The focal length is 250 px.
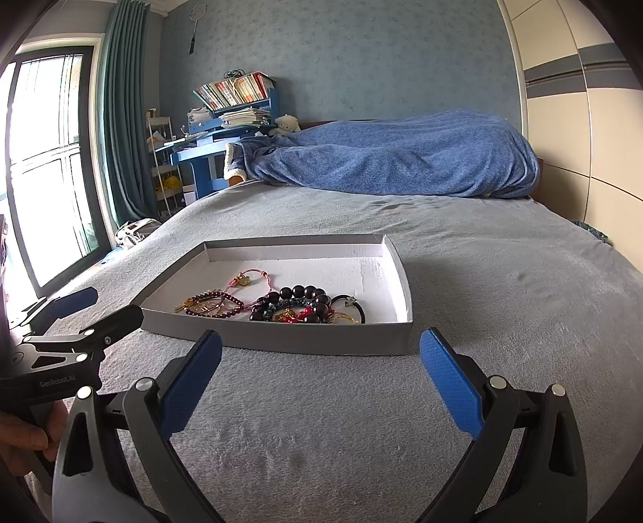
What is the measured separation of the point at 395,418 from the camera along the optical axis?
5.41 inches

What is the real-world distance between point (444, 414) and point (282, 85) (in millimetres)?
2015

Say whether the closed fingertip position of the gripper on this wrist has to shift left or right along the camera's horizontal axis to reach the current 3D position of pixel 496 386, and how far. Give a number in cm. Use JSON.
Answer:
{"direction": "right", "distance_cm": 5.8}

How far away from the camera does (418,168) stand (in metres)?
0.843

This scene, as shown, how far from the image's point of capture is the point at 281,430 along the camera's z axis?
13.6 centimetres

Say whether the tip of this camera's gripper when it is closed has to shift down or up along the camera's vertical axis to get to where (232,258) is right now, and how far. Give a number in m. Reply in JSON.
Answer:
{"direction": "up", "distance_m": 0.045}

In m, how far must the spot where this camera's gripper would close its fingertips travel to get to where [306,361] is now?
0.079

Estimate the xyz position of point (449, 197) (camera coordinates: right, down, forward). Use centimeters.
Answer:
(46.1, -23.3, 76.1)

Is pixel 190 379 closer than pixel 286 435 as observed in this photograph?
Yes

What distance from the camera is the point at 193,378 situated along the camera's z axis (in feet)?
0.258

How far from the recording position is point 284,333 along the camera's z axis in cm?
19.0

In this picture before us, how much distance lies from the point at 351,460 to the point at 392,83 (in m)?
1.923

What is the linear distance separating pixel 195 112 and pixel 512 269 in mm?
2119

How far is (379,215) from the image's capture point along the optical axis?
553mm

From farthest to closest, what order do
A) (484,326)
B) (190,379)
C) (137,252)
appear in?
(137,252) > (484,326) > (190,379)

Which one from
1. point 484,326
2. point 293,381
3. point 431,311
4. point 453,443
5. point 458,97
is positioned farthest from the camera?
point 458,97

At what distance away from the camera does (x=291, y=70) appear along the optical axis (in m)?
1.424

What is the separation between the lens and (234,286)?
0.312 metres

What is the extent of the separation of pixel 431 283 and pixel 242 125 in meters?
1.311

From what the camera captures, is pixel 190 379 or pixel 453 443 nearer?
pixel 190 379

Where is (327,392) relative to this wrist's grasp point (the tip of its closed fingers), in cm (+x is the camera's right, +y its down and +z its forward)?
(0.6, 5.8, 3.5)

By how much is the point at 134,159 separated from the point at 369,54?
1.991 metres

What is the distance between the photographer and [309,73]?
4.653 feet

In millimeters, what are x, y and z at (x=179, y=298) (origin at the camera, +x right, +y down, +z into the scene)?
(-184, 46, 288)

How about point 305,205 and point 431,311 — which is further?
point 305,205

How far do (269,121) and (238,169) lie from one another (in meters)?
0.745

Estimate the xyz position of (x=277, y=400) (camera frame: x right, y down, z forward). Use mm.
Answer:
(-30, 99, 159)
